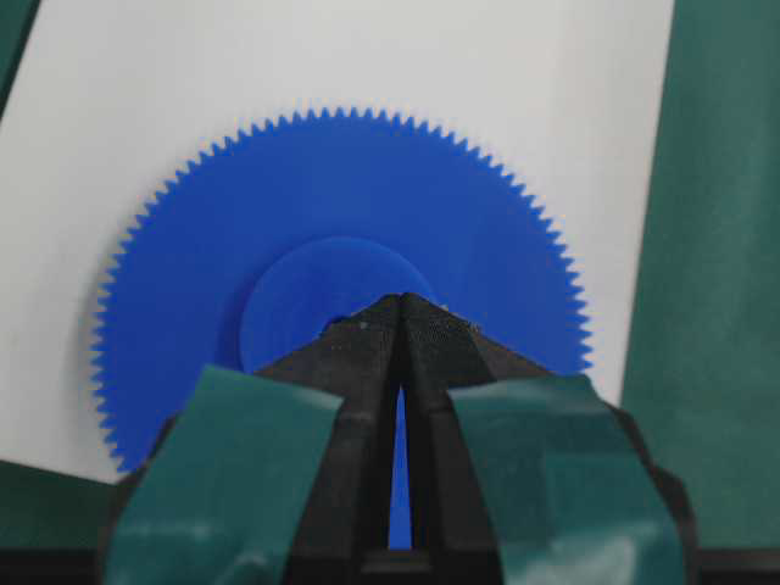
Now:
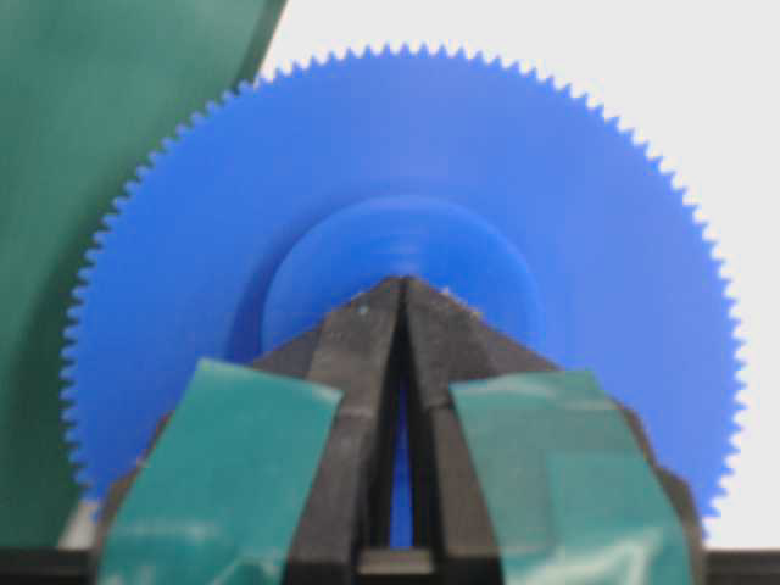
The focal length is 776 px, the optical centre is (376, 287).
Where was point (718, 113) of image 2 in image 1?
out of view
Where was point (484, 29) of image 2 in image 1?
out of view
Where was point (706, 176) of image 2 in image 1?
out of view
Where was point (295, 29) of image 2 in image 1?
out of view
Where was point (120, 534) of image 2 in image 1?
on the gripper
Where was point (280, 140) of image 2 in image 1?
out of view
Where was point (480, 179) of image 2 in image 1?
out of view
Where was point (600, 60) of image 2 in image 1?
out of view
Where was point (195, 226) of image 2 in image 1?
out of view
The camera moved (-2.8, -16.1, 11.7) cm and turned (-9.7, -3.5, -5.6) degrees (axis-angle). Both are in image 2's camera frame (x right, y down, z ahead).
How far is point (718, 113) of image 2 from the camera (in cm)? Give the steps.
In image 1: out of view, so can't triangulate
Depth by eye ≈ 15.1 cm
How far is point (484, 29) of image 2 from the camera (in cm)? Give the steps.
In image 1: out of view, so can't triangulate
Depth by eye ≈ 15.5 cm
